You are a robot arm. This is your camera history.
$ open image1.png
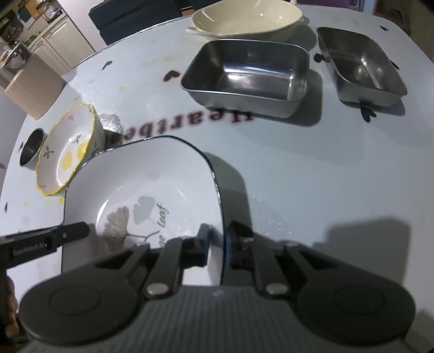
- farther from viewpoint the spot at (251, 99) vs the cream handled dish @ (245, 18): the cream handled dish @ (245, 18)
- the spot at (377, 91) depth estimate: 15.4 cm
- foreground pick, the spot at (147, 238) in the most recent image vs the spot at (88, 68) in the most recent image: the spot at (147, 238) in the most recent image
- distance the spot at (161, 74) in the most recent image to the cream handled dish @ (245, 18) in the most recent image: 20.5 cm
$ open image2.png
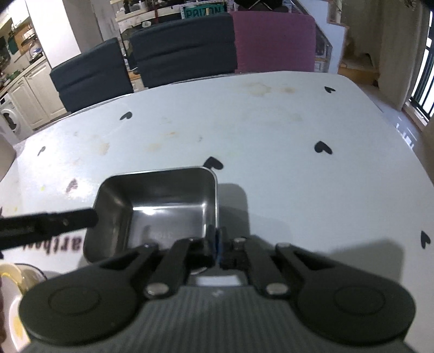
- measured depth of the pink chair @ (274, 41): 129.3 cm
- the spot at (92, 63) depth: 58.6 cm
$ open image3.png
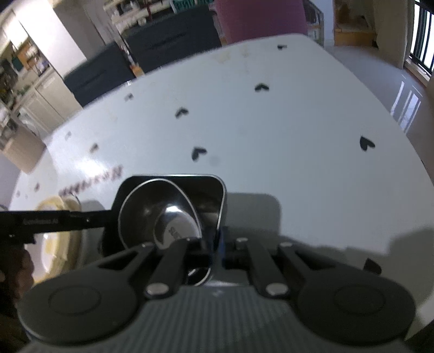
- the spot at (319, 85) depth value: 28.0 cm
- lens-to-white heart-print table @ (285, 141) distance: 24.8 cm
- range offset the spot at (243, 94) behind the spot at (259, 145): 5.9 cm
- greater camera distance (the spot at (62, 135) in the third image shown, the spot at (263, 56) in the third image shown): the spot at (62, 135) in the third image shown
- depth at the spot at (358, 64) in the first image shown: 21.6 cm
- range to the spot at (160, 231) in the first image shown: 18.6 cm
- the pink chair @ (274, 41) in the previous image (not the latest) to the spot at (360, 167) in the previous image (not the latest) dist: 157.1 cm
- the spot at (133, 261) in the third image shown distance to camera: 7.0 cm
